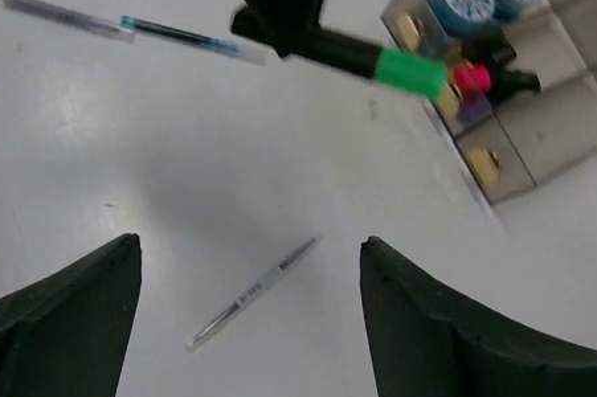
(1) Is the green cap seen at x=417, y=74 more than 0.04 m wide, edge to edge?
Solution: no
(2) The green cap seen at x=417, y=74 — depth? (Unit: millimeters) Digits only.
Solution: 240
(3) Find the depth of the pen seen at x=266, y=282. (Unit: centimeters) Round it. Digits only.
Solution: 45
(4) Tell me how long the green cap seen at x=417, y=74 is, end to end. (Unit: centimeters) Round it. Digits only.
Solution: 3
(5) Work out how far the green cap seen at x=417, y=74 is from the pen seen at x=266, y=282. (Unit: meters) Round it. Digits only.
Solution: 0.26
